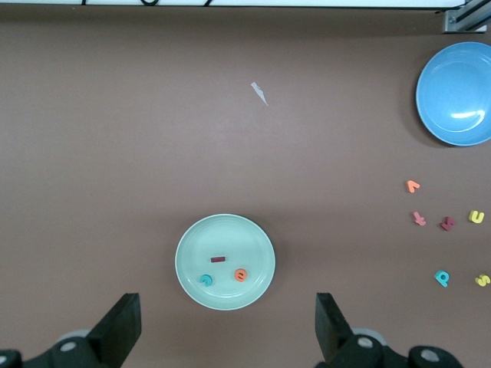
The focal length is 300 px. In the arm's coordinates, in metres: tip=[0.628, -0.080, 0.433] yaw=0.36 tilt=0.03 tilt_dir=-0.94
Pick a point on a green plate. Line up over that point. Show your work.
Green plate: pixel (231, 237)
Where the gripper would land: (241, 193)
Gap right in the image ≈ -0.022 m
Gap up in the image ≈ -0.088 m
Image right, in the arm's axes = (cos(yaw), sin(yaw)) = (cos(0.36), sin(0.36)) = (0.936, 0.352)
Image up, in the arm's axes = (-sin(yaw), cos(yaw)) = (-0.352, 0.936)
Move = gap right × image right + gap up × image up = -0.022 × (0.936, 0.352) + (-0.088) × (-0.352, 0.936) = (0.010, -0.090) m
New position = tip + move = (0.628, -0.080) + (0.010, -0.090) = (0.638, -0.170) m
Distance to move = √(0.010² + (-0.090)²) = 0.091 m
Lined up before the move (within 0.02 m)? 0.091 ≥ 0.02, so no
